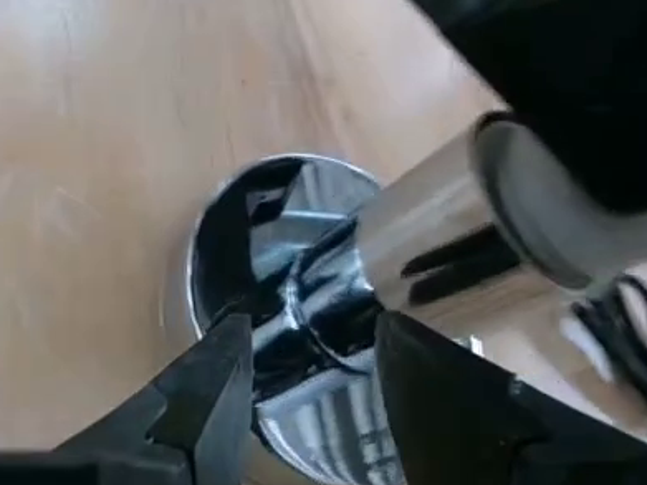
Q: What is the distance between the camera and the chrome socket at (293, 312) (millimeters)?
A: approximately 134 mm
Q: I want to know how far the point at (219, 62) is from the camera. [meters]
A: approximately 0.203 m
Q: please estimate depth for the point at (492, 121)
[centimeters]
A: approximately 11.1 cm
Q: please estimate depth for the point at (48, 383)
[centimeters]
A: approximately 12.2 cm
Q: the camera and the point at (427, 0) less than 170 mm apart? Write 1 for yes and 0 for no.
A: 1
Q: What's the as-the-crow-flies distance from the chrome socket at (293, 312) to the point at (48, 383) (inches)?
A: approximately 2.4 in
